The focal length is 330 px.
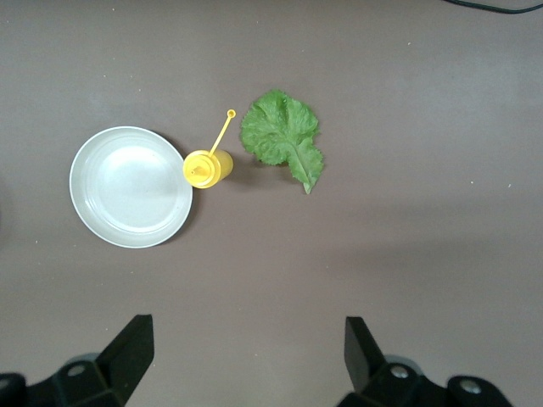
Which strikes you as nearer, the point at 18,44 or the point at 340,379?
the point at 18,44

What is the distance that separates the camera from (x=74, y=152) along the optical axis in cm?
54.2

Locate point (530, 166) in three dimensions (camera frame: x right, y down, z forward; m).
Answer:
(0.431, -0.064, 0.545)

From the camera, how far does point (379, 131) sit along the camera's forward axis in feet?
1.759

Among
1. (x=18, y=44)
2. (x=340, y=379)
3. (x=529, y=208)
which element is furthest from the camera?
(x=340, y=379)

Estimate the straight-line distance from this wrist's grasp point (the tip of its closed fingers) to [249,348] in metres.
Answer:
0.488

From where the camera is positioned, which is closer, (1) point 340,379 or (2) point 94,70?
(2) point 94,70

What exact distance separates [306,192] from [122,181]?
30.6cm

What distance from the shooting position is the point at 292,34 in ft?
1.674

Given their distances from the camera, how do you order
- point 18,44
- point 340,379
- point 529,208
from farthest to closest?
point 340,379 → point 529,208 → point 18,44

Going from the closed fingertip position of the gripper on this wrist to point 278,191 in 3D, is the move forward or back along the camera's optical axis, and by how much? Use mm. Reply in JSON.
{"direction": "forward", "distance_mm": 390}

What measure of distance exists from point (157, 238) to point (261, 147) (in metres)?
0.231

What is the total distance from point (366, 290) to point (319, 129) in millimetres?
294

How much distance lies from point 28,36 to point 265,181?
0.436m

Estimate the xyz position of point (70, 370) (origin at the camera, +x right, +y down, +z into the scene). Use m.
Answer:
(-0.065, 0.053, 0.104)

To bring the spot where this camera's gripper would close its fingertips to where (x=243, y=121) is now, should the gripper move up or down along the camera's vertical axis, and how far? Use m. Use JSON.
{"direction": "up", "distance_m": 0.193}

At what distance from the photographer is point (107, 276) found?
581 millimetres

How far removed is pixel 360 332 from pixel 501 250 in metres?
0.574

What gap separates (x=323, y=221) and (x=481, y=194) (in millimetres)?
272

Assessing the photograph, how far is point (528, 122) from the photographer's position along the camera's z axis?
53.3 centimetres

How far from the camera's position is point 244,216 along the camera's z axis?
1.840 ft

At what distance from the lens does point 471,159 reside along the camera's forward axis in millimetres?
543

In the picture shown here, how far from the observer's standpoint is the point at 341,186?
21.74 inches

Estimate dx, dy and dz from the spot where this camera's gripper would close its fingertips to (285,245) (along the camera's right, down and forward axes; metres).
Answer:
(0.031, 0.011, 0.406)

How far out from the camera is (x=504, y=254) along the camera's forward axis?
0.572 metres

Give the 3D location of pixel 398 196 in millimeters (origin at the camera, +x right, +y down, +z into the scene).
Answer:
(211, -15, 554)
